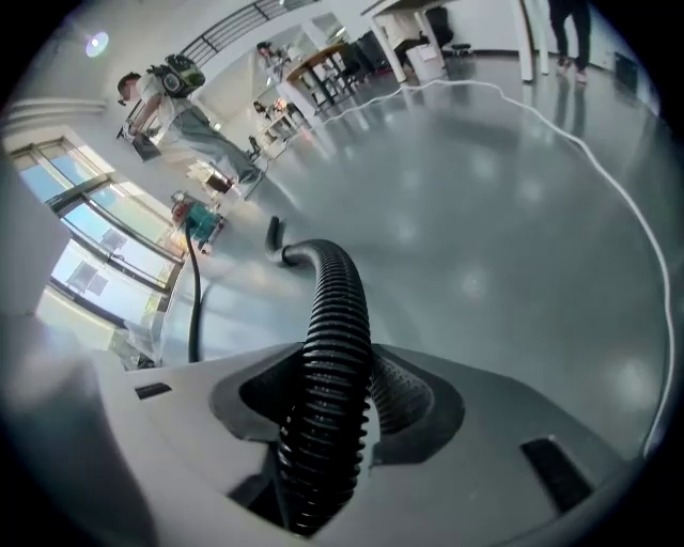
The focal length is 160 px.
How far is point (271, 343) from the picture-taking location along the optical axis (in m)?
0.356

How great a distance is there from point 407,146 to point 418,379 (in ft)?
1.939

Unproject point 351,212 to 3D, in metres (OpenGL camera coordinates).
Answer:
(0.031, 0.151, -0.414)

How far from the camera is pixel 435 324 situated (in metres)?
0.204

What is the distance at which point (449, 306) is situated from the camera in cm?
20.4

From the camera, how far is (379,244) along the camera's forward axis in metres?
0.322

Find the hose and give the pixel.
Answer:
(339, 311)

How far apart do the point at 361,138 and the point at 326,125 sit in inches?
32.80

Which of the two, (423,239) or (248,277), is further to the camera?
(248,277)

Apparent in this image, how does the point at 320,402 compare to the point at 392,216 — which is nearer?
the point at 320,402

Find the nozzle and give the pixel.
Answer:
(271, 233)

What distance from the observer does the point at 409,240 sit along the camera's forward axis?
0.287 meters

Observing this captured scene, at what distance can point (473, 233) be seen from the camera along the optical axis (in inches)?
8.80

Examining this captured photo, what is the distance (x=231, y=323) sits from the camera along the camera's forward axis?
496 mm

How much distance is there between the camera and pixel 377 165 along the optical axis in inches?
17.70

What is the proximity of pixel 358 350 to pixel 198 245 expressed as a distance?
1720 millimetres

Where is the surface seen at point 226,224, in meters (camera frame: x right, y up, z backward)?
(-0.996, 0.389, -1.227)

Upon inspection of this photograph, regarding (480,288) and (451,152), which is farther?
(451,152)

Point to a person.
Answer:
(176, 102)

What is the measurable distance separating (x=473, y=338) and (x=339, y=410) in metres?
0.201
